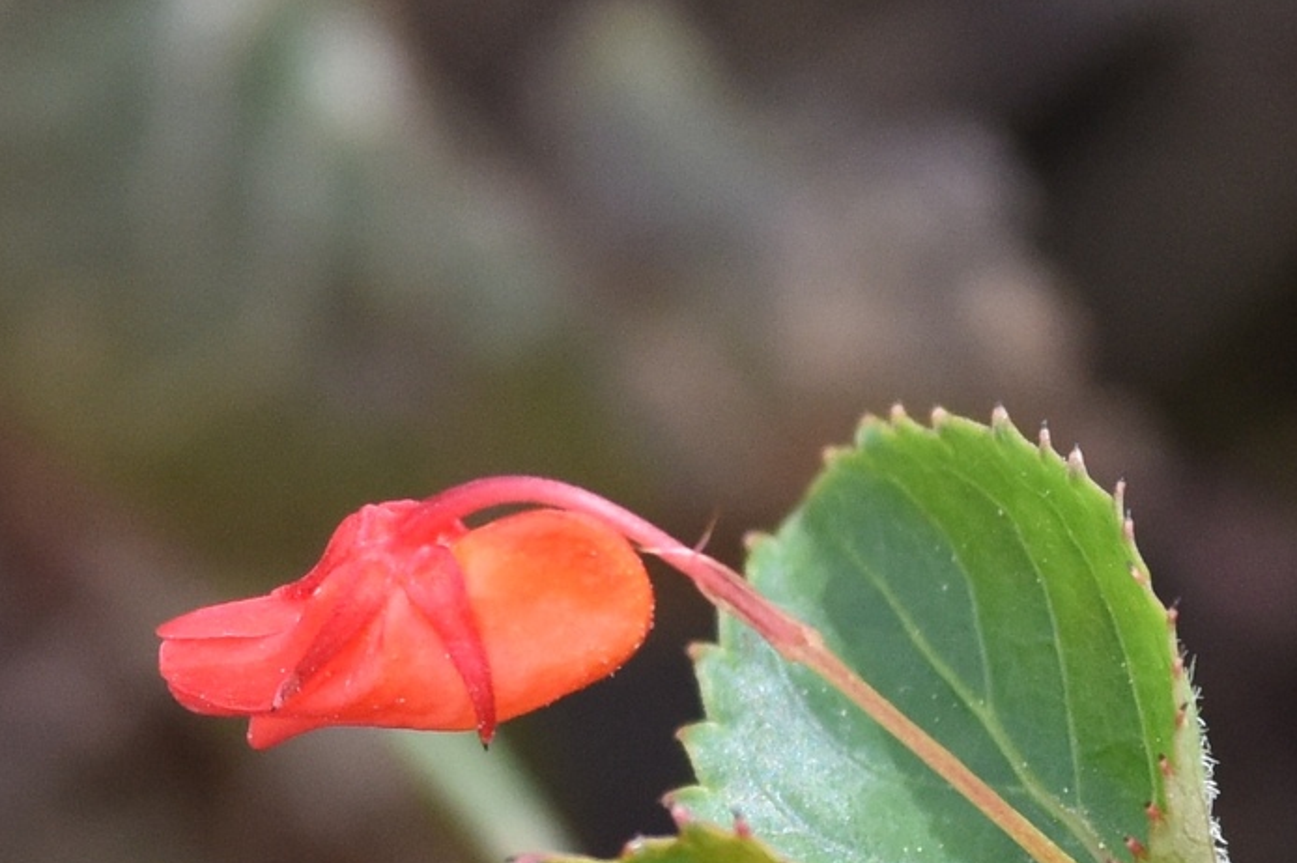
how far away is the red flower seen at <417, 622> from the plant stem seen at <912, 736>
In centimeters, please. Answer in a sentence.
The distance separating the plant stem seen at <912, 736> and the red flower seen at <417, 622> is roughly 1.5 cm.
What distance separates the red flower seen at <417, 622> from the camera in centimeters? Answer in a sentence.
The depth of the red flower seen at <417, 622> is 14.1 cm.
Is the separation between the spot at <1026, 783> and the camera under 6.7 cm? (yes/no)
No
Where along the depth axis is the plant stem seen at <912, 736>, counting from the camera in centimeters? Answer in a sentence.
In this image, the depth of the plant stem seen at <912, 736> is roughly 14.1 cm.
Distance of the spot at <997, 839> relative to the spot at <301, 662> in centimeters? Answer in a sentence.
The estimated distance from the spot at <997, 839> to the spot at <301, 662> is 2.1 cm.
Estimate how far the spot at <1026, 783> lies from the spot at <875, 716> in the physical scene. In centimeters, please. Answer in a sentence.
From the spot at <875, 716> to the spot at <1026, 783> it is 0.5 cm.
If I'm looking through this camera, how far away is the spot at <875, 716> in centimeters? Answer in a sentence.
The spot at <875, 716> is at a depth of 14.4 cm.
